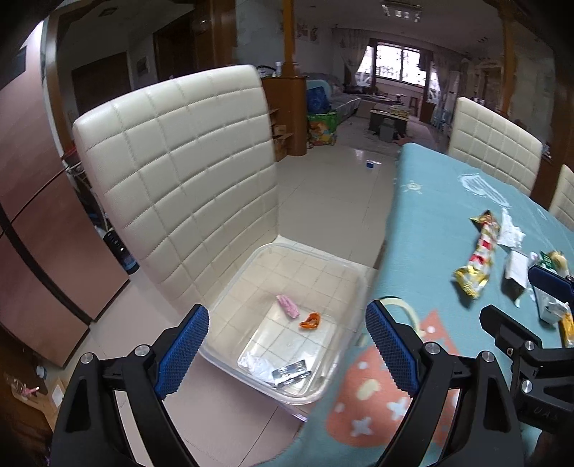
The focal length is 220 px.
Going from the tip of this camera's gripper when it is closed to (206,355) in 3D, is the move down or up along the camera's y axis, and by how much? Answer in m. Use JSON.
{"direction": "down", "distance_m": 0.130}

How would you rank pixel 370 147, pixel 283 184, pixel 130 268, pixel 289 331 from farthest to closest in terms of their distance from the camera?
pixel 370 147 → pixel 283 184 → pixel 130 268 → pixel 289 331

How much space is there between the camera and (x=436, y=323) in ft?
0.54

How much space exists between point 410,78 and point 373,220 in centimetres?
512.6

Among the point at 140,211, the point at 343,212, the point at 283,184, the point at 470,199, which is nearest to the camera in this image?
the point at 140,211

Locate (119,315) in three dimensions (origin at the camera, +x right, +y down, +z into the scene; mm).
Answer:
(-961, 408, 946)

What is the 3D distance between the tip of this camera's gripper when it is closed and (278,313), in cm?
40.2

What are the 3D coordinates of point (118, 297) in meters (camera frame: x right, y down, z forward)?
(-1.033, 0.328, 1.026)

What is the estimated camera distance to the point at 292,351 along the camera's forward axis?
1.431 ft

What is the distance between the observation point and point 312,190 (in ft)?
5.65

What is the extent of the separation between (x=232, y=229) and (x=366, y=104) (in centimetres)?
449.4

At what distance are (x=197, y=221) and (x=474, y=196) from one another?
559mm

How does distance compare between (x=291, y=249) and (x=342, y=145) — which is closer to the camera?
(x=291, y=249)

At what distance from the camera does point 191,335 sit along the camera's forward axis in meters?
0.09

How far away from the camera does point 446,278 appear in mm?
198

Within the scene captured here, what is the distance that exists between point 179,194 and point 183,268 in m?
0.14

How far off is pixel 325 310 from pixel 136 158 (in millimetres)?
482

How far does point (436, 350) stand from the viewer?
0.212 feet

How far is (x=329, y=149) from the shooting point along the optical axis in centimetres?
236.2

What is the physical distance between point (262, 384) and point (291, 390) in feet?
0.47

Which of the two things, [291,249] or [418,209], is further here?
[291,249]

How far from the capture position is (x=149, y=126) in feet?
0.82

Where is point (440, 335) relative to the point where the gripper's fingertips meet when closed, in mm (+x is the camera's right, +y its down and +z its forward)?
(140, 49, 24)

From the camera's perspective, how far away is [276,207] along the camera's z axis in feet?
1.98

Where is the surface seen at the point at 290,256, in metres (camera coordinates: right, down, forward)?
(0.007, 0.025, 0.451)

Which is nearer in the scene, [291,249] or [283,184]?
[291,249]

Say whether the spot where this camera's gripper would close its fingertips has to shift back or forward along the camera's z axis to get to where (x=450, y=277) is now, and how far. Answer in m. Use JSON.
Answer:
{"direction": "forward", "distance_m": 0.068}
